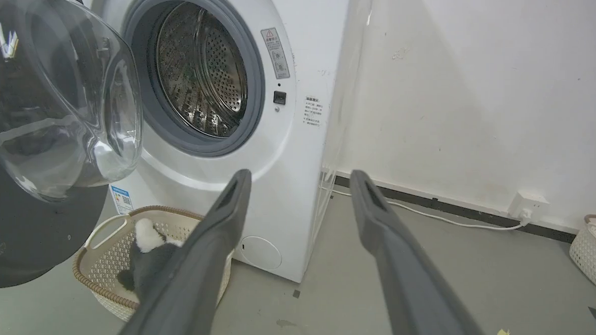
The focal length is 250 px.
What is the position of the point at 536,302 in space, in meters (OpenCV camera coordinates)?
(0.660, 0.377, 0.667)

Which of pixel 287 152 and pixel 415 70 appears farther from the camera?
pixel 415 70

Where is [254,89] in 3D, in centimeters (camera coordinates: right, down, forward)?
(-8.0, -14.2, 44.7)

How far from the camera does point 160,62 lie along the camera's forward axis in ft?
1.92

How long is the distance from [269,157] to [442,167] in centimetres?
72.0

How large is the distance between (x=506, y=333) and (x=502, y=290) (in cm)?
14.0

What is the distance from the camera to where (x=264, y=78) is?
437mm

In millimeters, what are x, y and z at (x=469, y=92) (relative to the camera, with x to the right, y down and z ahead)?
(547, -241, 784)

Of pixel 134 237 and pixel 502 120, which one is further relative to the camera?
pixel 502 120

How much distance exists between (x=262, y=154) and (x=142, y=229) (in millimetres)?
353

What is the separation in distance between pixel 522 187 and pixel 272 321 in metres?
0.94

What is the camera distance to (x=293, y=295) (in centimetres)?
63.4

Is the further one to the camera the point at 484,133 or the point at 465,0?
the point at 484,133

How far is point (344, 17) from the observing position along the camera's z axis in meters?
0.34

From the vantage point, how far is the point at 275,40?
40.1cm

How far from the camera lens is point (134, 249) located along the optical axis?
58.2 cm

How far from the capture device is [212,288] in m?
0.07

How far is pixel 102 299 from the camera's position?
46.3cm

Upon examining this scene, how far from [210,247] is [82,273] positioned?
593 millimetres

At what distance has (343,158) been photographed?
1017 millimetres

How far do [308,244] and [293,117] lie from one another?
0.29m

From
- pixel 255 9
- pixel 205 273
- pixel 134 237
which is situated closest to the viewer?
pixel 205 273

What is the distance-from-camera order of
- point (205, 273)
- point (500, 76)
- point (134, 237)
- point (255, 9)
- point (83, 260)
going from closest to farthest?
point (205, 273), point (255, 9), point (83, 260), point (134, 237), point (500, 76)
